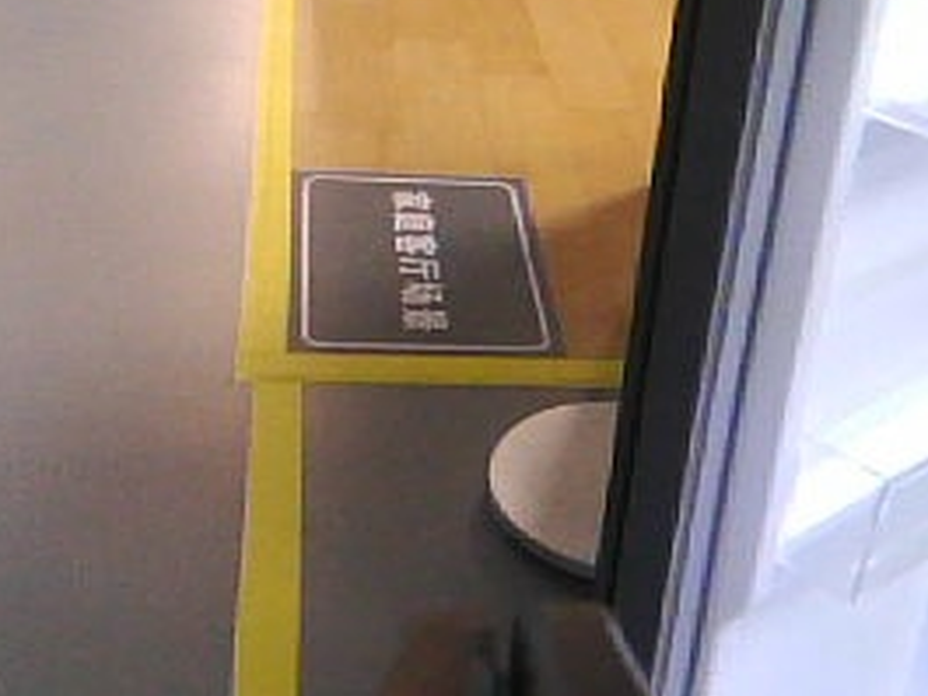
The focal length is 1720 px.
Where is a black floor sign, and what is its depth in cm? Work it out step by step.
Position in the image: (411, 264)
Opposite edges: (298, 259), (539, 267)
Span in the image = sqrt((539 - 298)^2 + (267 - 259)^2) = 241 px
Actual span: about 29.2 cm
Distance from the camera = focal length * actual span / span in the image = 1720 * 29.2 / 241 = 208.4 cm
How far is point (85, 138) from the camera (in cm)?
232.1
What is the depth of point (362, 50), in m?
2.676
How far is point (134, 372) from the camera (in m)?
1.829
